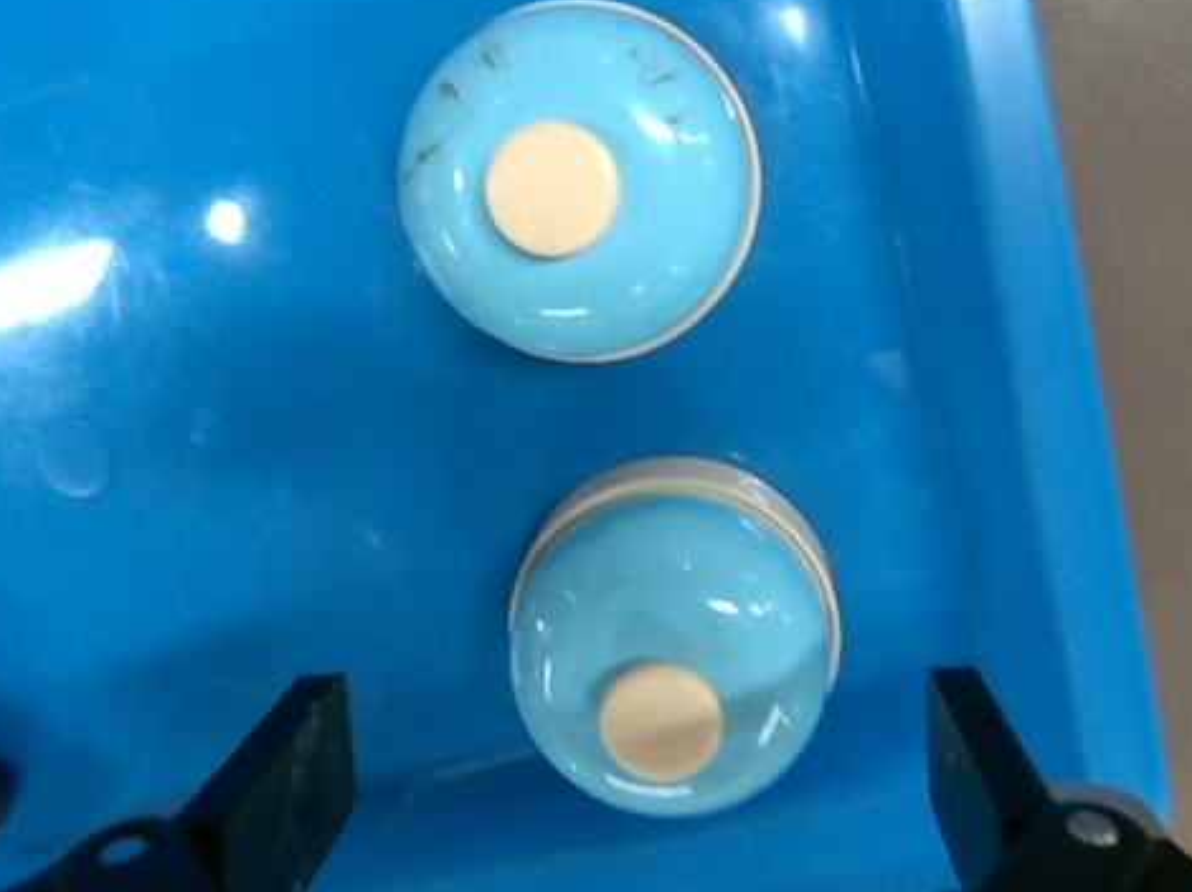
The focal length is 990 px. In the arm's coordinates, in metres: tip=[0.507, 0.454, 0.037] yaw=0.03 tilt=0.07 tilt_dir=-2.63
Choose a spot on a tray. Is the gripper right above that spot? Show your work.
Tray: at (209, 459)
Going straight down, the gripper lands at: (638, 687)
Error right in the picture ≈ -0.091 m
Error up in the picture ≈ 0.029 m
Picture right, in the arm's axes = (cos(yaw), sin(yaw)) = (cos(0.03), sin(0.03)) = (1.000, 0.030)
Picture up, in the arm's axes = (-sin(yaw), cos(yaw)) = (-0.030, 1.000)
Move = error right × picture right + error up × picture up = -0.091 × (1.000, 0.030) + 0.029 × (-0.030, 1.000) = (-0.092, 0.026) m
Target = tip + move = (0.507, 0.454) + (-0.092, 0.026) = (0.415, 0.480) m
Distance to move = √((-0.092)² + 0.026²) = 0.096 m
Lined up (within 0.02 m)? 0.096 ≥ 0.02, so no
